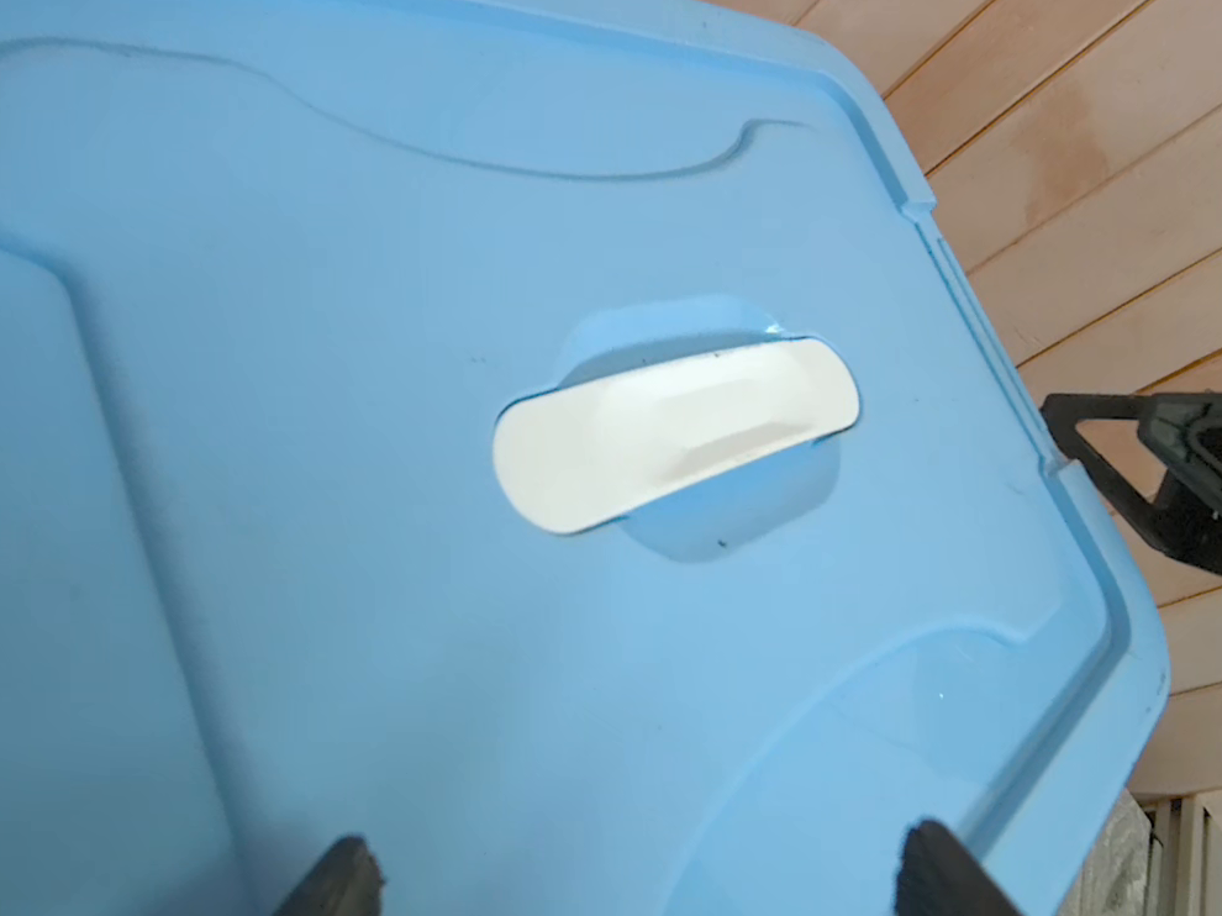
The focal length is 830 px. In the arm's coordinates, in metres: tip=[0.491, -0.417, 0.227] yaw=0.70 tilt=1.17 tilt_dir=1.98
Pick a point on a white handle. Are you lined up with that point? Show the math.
White handle: pixel (678, 435)
Going straight down, the gripper lands at: (511, 907)
Offset right in the image ≈ 0.028 m
Offset up in the image ≈ 0.080 m
Image right, in the arm's axes = (cos(yaw), sin(yaw)) = (cos(0.70), sin(0.70)) = (0.765, 0.644)
Image up, in the arm's axes = (-sin(yaw), cos(yaw)) = (-0.644, 0.765)
Move = offset right × image right + offset up × image up = 0.028 × (0.765, 0.644) + 0.080 × (-0.644, 0.765) = (-0.030, 0.079) m
New position = tip + move = (0.491, -0.417) + (-0.030, 0.079) = (0.461, -0.338) m
Distance to move = √((-0.030)² + 0.079²) = 0.085 m
Lined up (within 0.02 m)? 0.085 ≥ 0.02, so no
